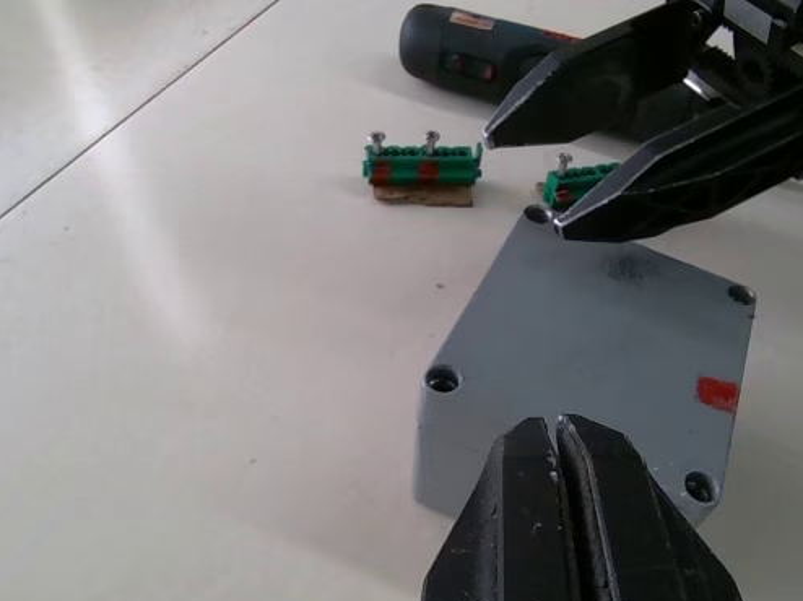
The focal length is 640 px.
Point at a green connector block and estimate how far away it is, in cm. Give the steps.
Location: (399, 166)
Edges: (363, 165), (480, 165)
Apparent size = 480 - 363 = 117 px
True size: about 4.8 cm
Distance = focal length * true size / apparent size = 640 * 4.8 / 117 = 26.3 cm
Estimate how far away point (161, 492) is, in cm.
17.8
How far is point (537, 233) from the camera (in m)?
0.18
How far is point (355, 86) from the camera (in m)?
0.31
